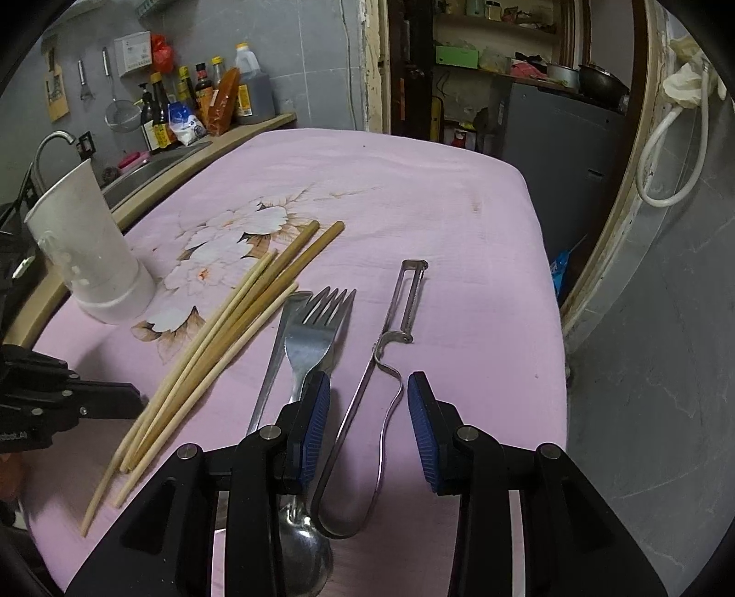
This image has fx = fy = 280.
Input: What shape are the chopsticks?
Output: They are long, thin, straight sticks.
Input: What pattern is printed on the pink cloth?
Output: Large pale flowers with brown leaves.
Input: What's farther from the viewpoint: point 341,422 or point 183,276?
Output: Point 183,276
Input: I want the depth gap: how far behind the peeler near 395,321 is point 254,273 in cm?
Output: Around 3.7 centimeters
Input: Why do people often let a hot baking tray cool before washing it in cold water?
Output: A sudden change in temperature can make the tray warp.
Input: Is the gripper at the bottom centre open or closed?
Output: It is open.
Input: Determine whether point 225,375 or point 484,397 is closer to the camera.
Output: Point 484,397
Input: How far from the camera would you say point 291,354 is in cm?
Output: Around 13.5 centimeters
